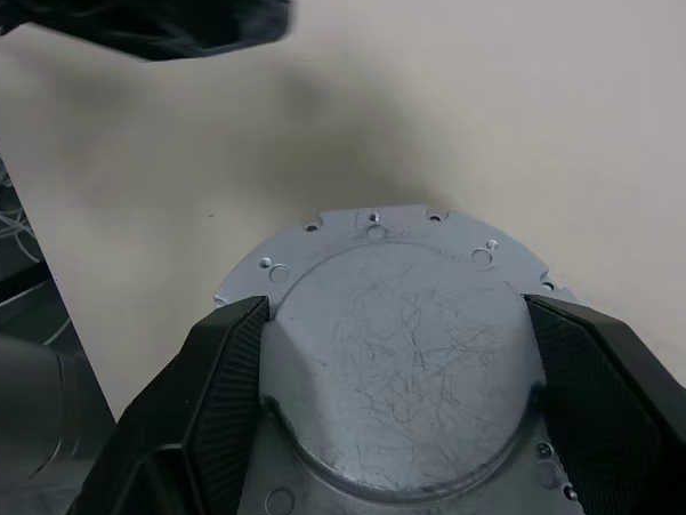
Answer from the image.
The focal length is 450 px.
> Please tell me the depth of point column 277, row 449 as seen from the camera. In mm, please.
82 millimetres.
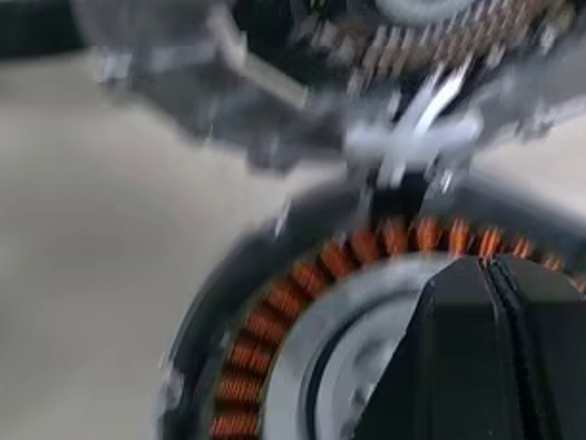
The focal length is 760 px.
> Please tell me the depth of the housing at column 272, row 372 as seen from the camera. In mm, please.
135 millimetres.
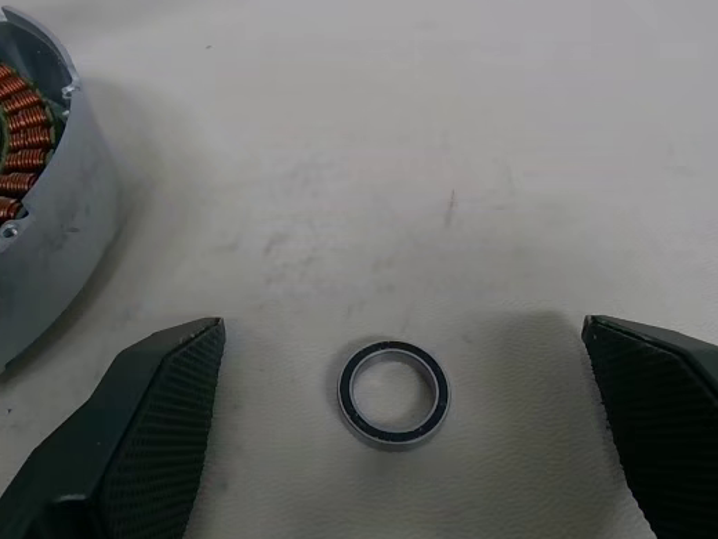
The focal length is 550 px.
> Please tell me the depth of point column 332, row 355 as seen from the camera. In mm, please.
106 millimetres.
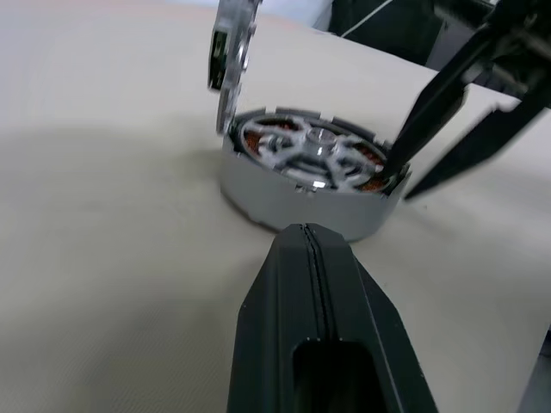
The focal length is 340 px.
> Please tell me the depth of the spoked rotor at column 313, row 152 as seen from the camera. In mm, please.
163 millimetres.
